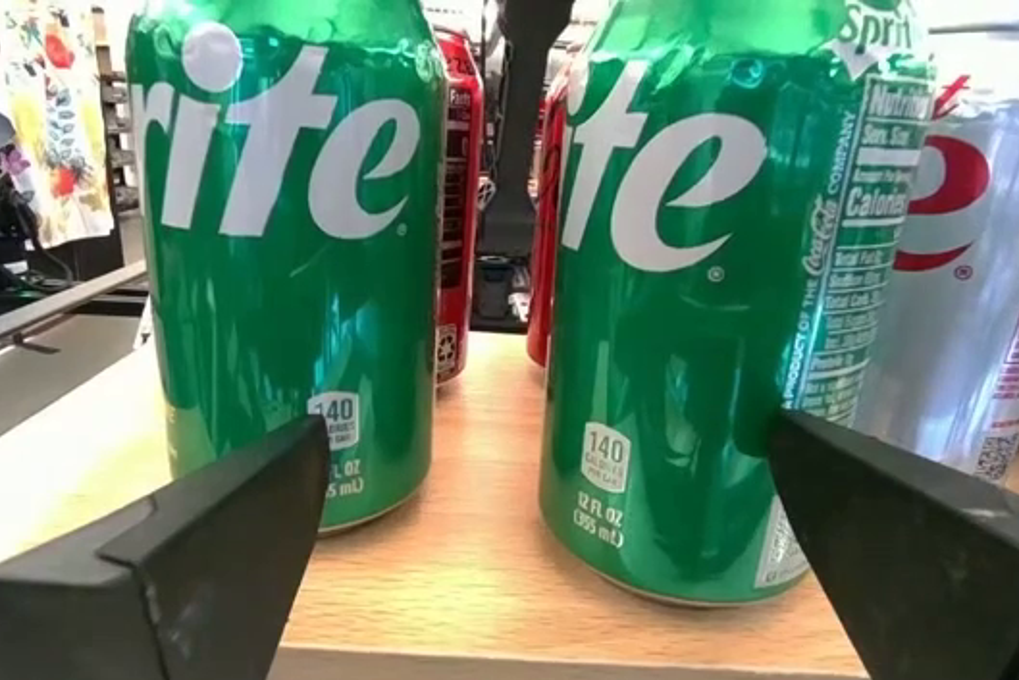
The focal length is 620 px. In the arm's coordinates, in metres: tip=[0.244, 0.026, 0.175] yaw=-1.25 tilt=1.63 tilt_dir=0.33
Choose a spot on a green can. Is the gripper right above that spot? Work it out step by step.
Green can: pixel (748, 104)
Spot straight below the gripper: (523, 672)
Gap right in the picture ~ 0.027 m
Gap up in the picture ~ 0.009 m
Picture right, in the arm's axes = (cos(yaw), sin(yaw)) = (cos(-1.25), sin(-1.25)) = (0.315, -0.949)
Picture up, in the arm's axes = (-sin(yaw), cos(yaw)) = (0.949, 0.315)
Move = gap right * picture right + gap up * picture up = 0.027 * (0.315, -0.949) + 0.009 * (0.949, 0.315) = (0.017, -0.023) m
Target = tip + move = (0.244, 0.026) + (0.017, -0.023) = (0.261, 0.003) m
Distance to move = sqrt(0.017**2 + (-0.023)**2) = 0.029 m
Lined up (within 0.02 m)? 0.029 >= 0.02, so no
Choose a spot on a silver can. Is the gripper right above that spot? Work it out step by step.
Silver can: pixel (1008, 209)
Spot straight below the gripper: (523, 672)
Gap right in the picture ~ 0.103 m
Gap up in the picture ~ 0.043 m
Picture right, in the arm's axes = (cos(yaw), sin(yaw)) = (cos(-1.25), sin(-1.25)) = (0.315, -0.949)
Picture up, in the arm's axes = (-sin(yaw), cos(yaw)) = (0.949, 0.315)
Move = gap right * picture right + gap up * picture up = 0.103 * (0.315, -0.949) + 0.043 * (0.949, 0.315) = (0.073, -0.084) m
Target = tip + move = (0.244, 0.026) + (0.073, -0.084) = (0.317, -0.058) m
Distance to move = sqrt(0.073**2 + (-0.084)**2) = 0.111 m
Lined up (within 0.02 m)? 0.111 >= 0.02, so no
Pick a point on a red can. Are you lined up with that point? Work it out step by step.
Red can: pixel (461, 234)
Spot straight below the gripper: (523, 672)
Gap right in the picture ~ -0.021 m
Gap up in the picture ~ 0.099 m
Picture right, in the arm's axes = (cos(yaw), sin(yaw)) = (cos(-1.25), sin(-1.25)) = (0.315, -0.949)
Picture up, in the arm's axes = (-sin(yaw), cos(yaw)) = (0.949, 0.315)
Move = gap right * picture right + gap up * picture up = -0.021 * (0.315, -0.949) + 0.099 * (0.949, 0.315) = (0.087, 0.051) m
Target = tip + move = (0.244, 0.026) + (0.087, 0.051) = (0.331, 0.077) m
Distance to move = sqrt(0.087**2 + 0.051**2) = 0.101 m
Lined up (within 0.02 m)? 0.101 >= 0.02, so no
